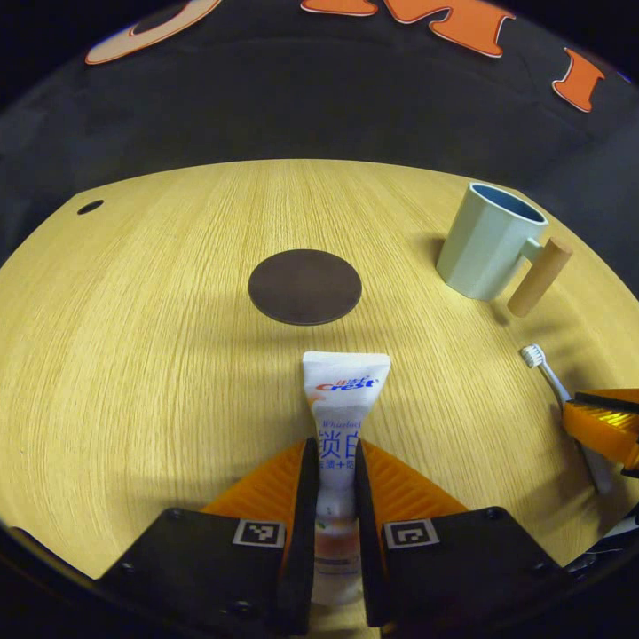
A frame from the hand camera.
Operator: Would the dark round coaster go between two walls 22 cm apart? True or false?
Robot: True
Operator: Give me the depth of the dark round coaster. I need it in cm. A rough figure will do.
Robot: Approximately 23 cm
Operator: What depth would a depth sensor at the camera report for the cup (cm)? A rough figure will do.
Robot: Approximately 18 cm
